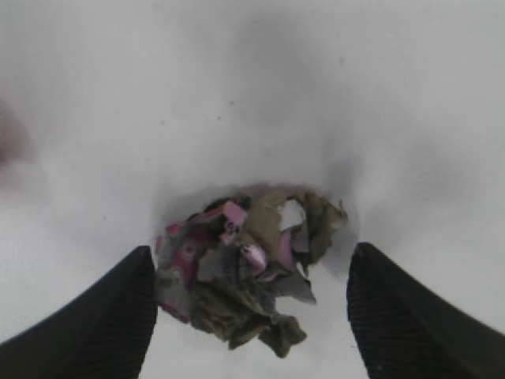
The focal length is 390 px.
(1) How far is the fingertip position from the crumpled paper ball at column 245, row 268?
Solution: 1.5 centimetres
